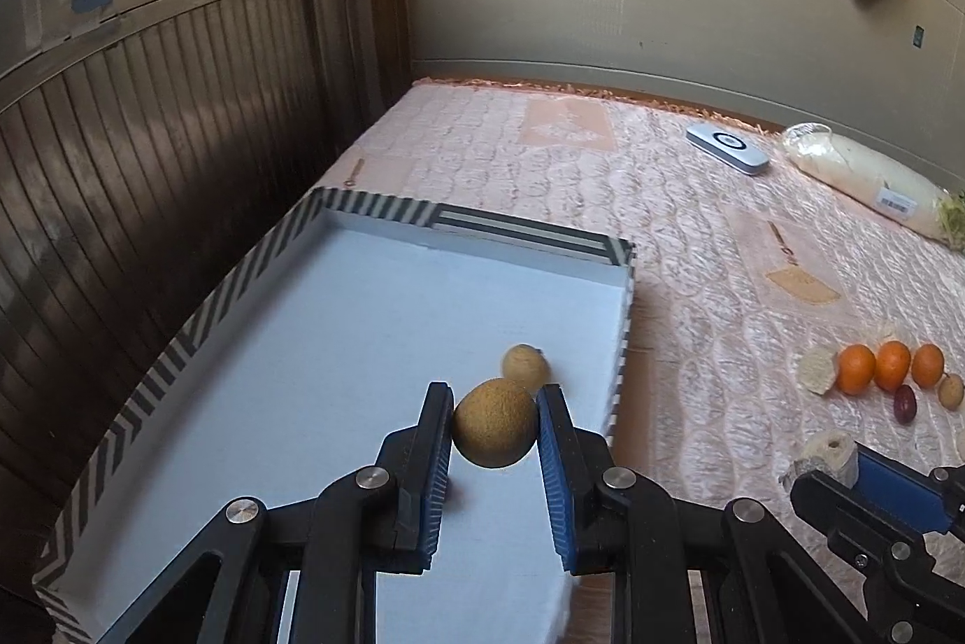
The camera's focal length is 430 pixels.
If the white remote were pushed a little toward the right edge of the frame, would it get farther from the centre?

yes

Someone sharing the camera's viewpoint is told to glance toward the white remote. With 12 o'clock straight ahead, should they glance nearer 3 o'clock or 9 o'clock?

3 o'clock

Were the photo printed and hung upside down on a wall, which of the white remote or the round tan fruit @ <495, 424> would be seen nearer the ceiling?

the round tan fruit

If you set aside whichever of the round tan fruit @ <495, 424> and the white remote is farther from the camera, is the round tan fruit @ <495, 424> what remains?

yes

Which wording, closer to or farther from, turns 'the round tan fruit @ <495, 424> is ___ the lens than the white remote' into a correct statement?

closer to

